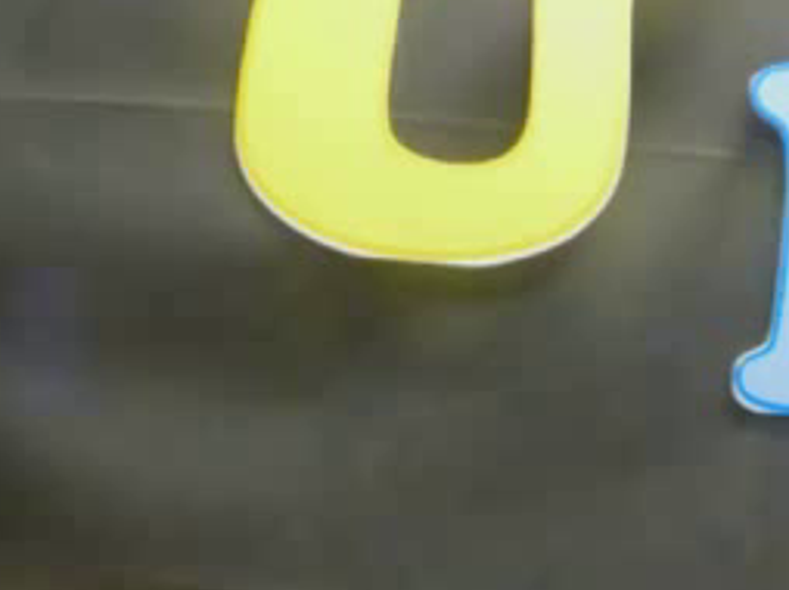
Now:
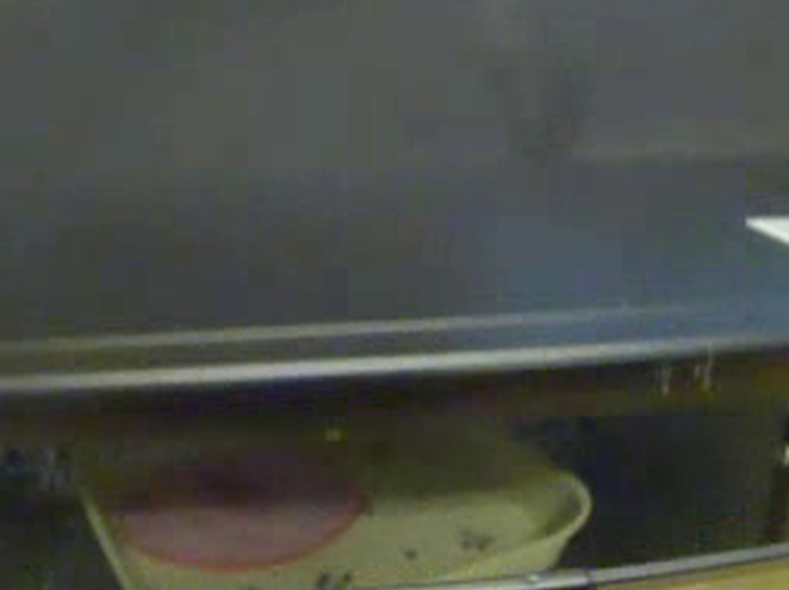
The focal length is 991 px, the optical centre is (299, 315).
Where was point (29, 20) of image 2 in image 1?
[413, 463]
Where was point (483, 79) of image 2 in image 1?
[718, 547]
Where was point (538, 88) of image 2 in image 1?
[755, 556]
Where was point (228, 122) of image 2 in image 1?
[536, 558]
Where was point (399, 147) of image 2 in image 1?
out of view
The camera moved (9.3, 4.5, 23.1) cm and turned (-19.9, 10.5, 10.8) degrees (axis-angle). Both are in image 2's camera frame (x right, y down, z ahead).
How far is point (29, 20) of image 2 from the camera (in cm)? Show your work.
Same point in image 1: (413, 463)
Lens distortion: too large to triangulate
Estimated depth ≈ 49.9 cm
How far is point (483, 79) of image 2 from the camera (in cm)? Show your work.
Same point in image 1: (718, 547)
Lens distortion: too large to triangulate
Estimated depth ≈ 53.2 cm
